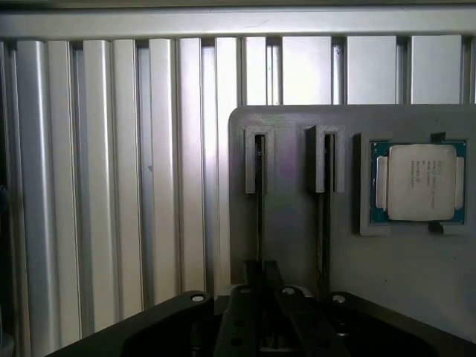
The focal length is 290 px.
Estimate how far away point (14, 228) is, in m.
0.182
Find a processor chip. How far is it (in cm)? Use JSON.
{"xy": [422, 169], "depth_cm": 15.6}
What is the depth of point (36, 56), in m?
0.178
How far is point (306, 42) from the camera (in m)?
0.177
